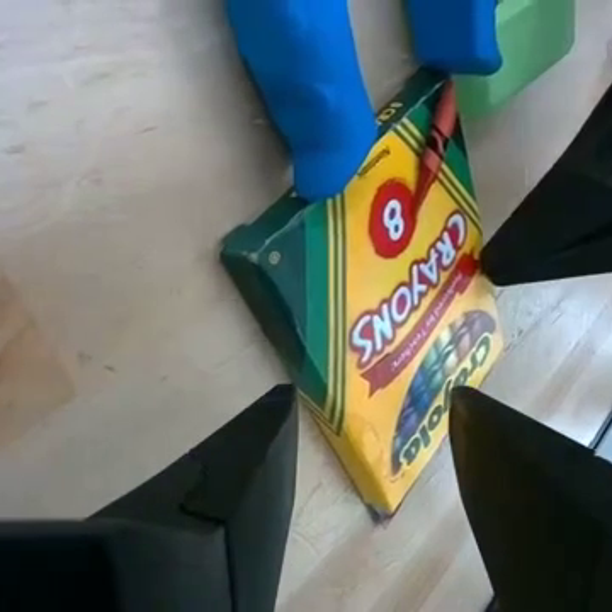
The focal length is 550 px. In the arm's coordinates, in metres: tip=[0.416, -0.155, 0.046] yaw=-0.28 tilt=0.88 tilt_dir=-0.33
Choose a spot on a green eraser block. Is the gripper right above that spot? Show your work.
Green eraser block: pixel (541, 43)
Going straight down, the gripper lands at: (305, 378)
Offset right in the image ≈ 0.097 m
Offset up in the image ≈ 0.071 m
Image right, in the arm's axes = (cos(yaw), sin(yaw)) = (cos(-0.28), sin(-0.28)) = (0.961, -0.276)
Image up, in the arm's axes = (-sin(yaw), cos(yaw)) = (0.276, 0.961)
Move = offset right * image right + offset up * image up = 0.097 * (0.961, -0.276) + 0.071 * (0.276, 0.961) = (0.113, 0.041) m
New position = tip + move = (0.416, -0.155) + (0.113, 0.041) = (0.529, -0.114) m
Length of the move = sqrt(0.113^2 + 0.041^2) = 0.120 m
Lined up (within 0.02 m)? 0.120 >= 0.02, so no
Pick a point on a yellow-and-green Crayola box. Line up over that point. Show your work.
Yellow-and-green Crayola box: pixel (351, 266)
Going straight down, the gripper lands at: (305, 378)
Offset right in the image ≈ 0.013 m
Offset up in the image ≈ 0.023 m
Image right, in the arm's axes = (cos(yaw), sin(yaw)) = (cos(-0.28), sin(-0.28)) = (0.961, -0.276)
Image up, in the arm's axes = (-sin(yaw), cos(yaw)) = (0.276, 0.961)
Move = offset right * image right + offset up * image up = 0.013 * (0.961, -0.276) + 0.023 * (0.276, 0.961) = (0.019, 0.019) m
New position = tip + move = (0.416, -0.155) + (0.019, 0.019) = (0.435, -0.136) m
Length of the move = sqrt(0.019^2 + 0.019^2) = 0.027 m
Lined up to begin with (within 0.02 m)? 0.027 >= 0.02, so no
